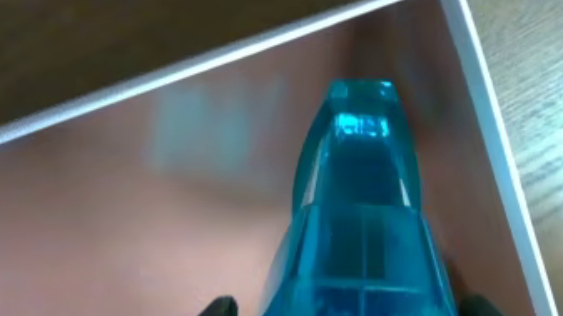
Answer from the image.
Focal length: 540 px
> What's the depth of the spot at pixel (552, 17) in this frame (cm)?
~22.9cm
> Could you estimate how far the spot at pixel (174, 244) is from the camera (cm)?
~23.8cm
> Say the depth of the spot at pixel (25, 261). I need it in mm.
~236mm
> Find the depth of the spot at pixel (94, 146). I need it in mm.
~228mm
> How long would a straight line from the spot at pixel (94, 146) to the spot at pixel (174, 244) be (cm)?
~5.2cm
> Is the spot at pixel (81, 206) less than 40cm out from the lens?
yes
